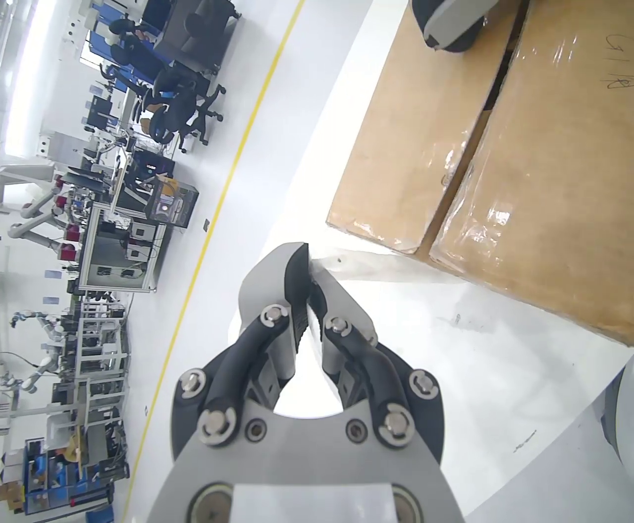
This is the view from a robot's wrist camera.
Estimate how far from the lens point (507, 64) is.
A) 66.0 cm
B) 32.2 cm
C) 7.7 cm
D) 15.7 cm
D) 15.7 cm
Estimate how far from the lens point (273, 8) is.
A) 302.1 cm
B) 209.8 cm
B) 209.8 cm
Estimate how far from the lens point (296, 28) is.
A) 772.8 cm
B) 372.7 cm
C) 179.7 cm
C) 179.7 cm
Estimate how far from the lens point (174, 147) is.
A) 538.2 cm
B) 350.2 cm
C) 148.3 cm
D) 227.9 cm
B) 350.2 cm
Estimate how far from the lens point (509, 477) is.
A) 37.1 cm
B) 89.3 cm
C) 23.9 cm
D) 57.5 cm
C) 23.9 cm
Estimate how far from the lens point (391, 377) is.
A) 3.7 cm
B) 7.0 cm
B) 7.0 cm
